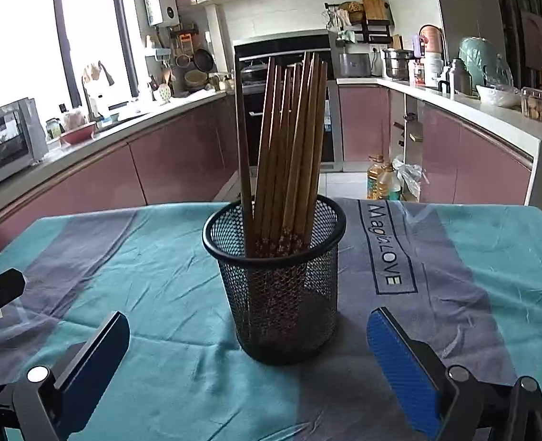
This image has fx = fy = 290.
How far is point x=154, y=24 from me, looking through this camera?
A) 143.1 inches
B) 77.6 inches
-> B
Is point x=440, y=39 nearer the camera than point x=223, y=13, or is it the reverse?
A) point x=440, y=39
B) point x=223, y=13
-> A
More than 45 inches between the camera and point x=8, y=142?
A) Yes
B) No
-> B
Compute the depth of point x=77, y=368 in camera coordinates.
A) 2.5 inches
B) 1.2 inches
C) 5.2 inches
-> A
I want to know how far point x=332, y=365 is from the camera.
A) 11.8 inches
B) 30.7 inches
C) 19.0 inches
D) 7.3 inches
-> D
